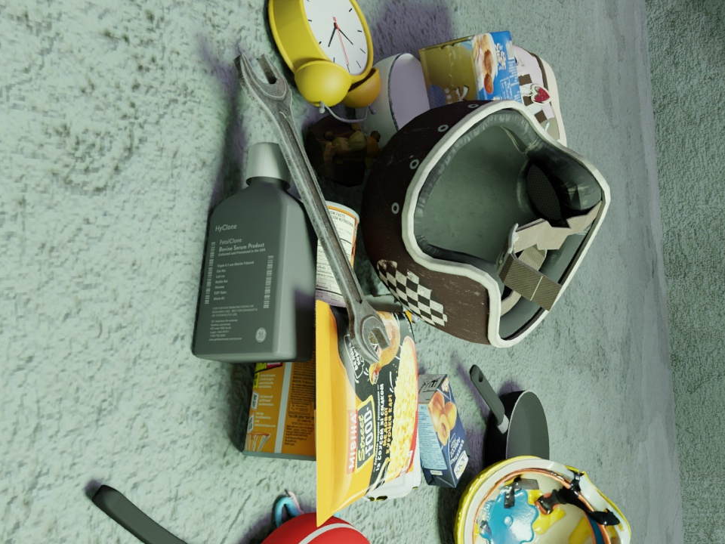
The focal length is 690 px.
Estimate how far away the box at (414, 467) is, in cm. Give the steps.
Opposite edges: (393, 298), (391, 499)
True size across the view ≈ 21.0 cm
Apparent size = √((393 - 391)² + (499 - 298)²) = 201 px
Depth = focal length × true size / apparent size = 690 × 21.0 / 201 = 72.1 cm
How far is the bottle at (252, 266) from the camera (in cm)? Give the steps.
Opposite edges: (269, 142), (251, 363)
True size across the view ≈ 17.6 cm
Apparent size = √((269 - 251)² + (363 - 142)²) = 222 px
Depth = focal length × true size / apparent size = 690 × 17.6 / 222 = 54.7 cm
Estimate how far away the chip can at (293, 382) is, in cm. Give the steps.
Opposite edges: (328, 200), (277, 458)
True size across the view ≈ 22.7 cm
Apparent size = √((328 - 277)² + (458 - 200)²) = 263 px
Depth = focal length × true size / apparent size = 690 × 22.7 / 263 = 59.6 cm
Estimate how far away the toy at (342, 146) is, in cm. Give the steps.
Opposite edges: (304, 133), (373, 161)
True size across the view ≈ 7.4 cm
Apparent size = √((373 - 304)² + (161 - 133)²) = 74 px
Depth = focal length × true size / apparent size = 690 × 7.4 / 74 = 69.0 cm
